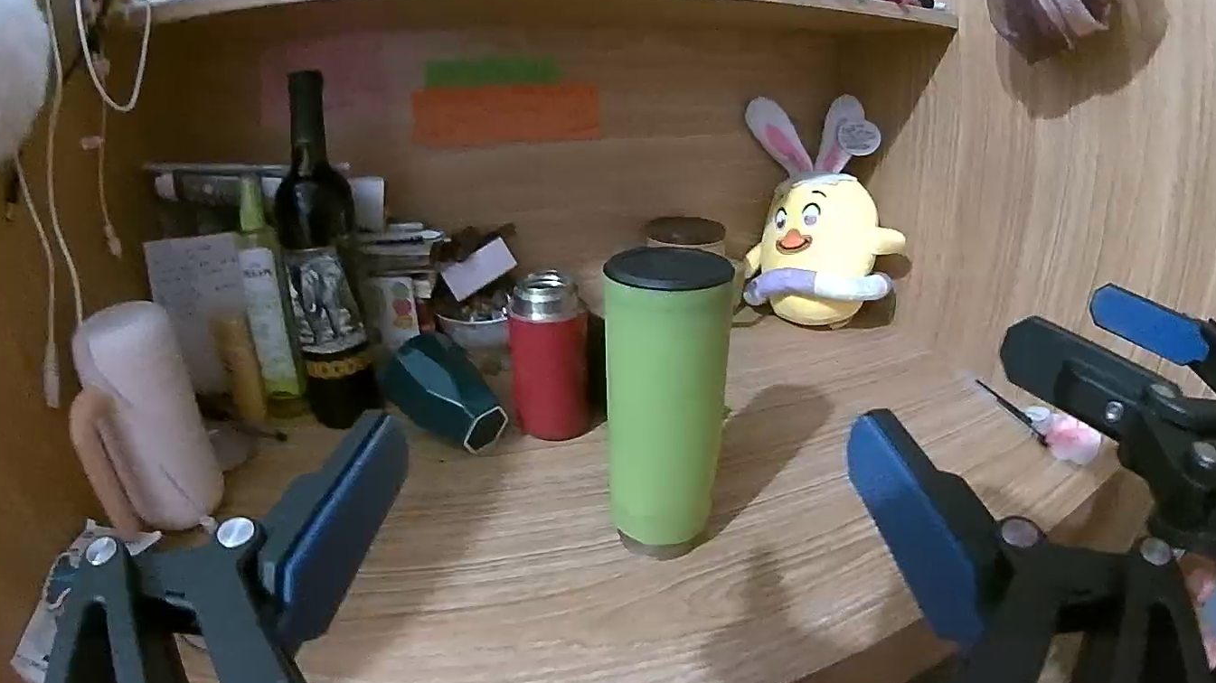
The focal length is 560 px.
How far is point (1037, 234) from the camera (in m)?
0.413
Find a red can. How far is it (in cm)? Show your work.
Location: (545, 310)
Edges: (511, 356), (586, 354)
Size in pixels = sqrt((586 - 511)^2 + (356 - 354)^2) = 75 px
Actual size: about 5.7 cm
Distance from the camera = focal length * actual size / size in pixels = 560 * 5.7 / 75 = 42.6 cm
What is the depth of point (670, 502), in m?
0.290
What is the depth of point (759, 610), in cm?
26.1
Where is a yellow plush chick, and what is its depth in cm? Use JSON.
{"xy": [821, 229], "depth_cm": 58.7}
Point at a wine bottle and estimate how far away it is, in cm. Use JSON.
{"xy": [314, 220], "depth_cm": 37.6}
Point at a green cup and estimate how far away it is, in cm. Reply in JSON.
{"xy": [665, 298], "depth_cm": 25.0}
